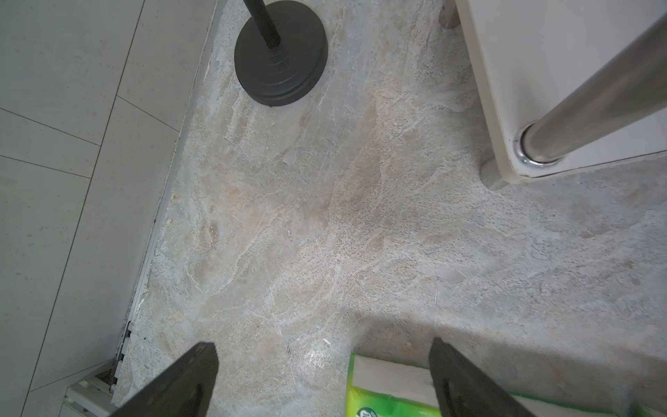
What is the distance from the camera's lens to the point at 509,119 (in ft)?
0.520

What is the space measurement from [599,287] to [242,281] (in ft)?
1.060

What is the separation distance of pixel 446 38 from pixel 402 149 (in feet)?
0.379

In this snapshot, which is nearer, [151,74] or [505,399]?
[505,399]

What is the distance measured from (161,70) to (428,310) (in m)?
0.411

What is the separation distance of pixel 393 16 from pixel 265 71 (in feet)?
0.491

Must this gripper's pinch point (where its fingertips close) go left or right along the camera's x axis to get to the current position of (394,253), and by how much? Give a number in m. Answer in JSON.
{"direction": "right", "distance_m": 0.067}

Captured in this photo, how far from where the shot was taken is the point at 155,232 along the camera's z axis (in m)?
0.305

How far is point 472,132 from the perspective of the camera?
22.2 cm

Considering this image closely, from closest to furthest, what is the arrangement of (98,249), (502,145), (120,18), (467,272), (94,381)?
(502,145) → (467,272) → (120,18) → (98,249) → (94,381)

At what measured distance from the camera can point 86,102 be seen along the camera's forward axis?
247 mm

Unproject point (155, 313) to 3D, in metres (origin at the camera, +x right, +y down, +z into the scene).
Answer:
(-0.204, 0.108, 0.280)

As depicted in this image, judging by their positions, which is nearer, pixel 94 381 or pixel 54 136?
pixel 54 136

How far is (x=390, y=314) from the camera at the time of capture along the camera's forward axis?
0.223 m

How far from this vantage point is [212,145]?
28.6cm

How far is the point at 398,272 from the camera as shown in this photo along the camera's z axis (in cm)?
22.5

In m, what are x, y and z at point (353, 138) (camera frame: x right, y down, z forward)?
(0.031, -0.078, 0.248)

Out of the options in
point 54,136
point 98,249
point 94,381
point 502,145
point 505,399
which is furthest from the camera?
point 94,381

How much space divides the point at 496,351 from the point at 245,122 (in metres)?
0.333

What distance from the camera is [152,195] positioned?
32.3 centimetres

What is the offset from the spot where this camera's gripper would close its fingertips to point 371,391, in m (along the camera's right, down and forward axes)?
(0.034, 0.066, 0.071)

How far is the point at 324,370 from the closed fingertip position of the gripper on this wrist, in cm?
16.4

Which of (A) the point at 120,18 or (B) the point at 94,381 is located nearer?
(A) the point at 120,18

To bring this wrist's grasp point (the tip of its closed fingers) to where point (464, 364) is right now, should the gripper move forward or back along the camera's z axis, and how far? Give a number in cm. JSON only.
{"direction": "back", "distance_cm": 1.9}

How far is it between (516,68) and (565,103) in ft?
0.180

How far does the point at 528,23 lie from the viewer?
6.42 inches

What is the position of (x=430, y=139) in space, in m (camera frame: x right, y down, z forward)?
(0.105, -0.072, 0.230)
